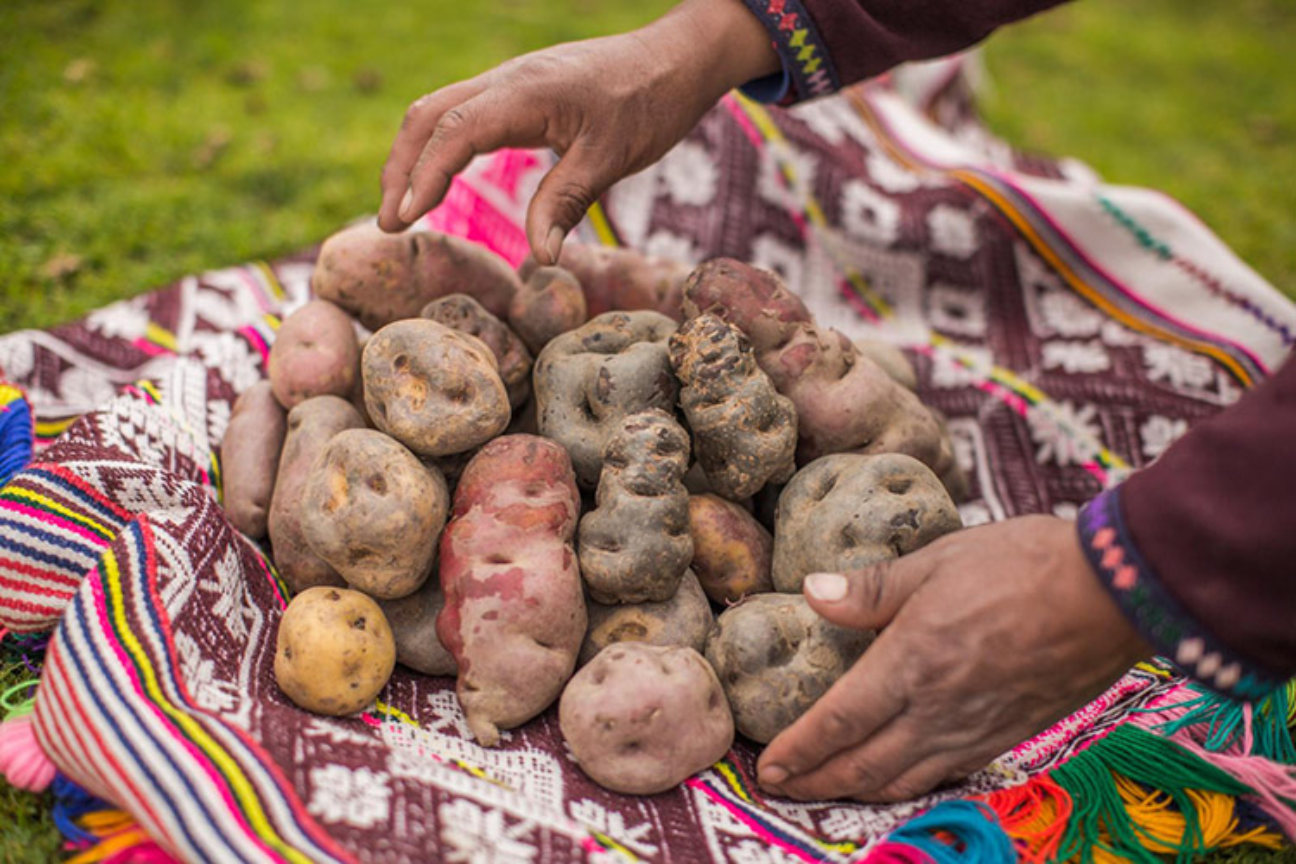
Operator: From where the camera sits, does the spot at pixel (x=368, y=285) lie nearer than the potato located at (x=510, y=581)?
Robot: No
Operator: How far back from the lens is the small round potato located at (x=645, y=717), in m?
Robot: 0.671 m
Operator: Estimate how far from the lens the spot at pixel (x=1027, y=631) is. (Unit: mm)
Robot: 622 mm
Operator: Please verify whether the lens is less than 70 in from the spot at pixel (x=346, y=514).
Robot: Yes
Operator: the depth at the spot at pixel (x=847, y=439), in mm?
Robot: 796 mm
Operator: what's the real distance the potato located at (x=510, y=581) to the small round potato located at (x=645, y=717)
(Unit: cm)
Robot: 9.5 cm
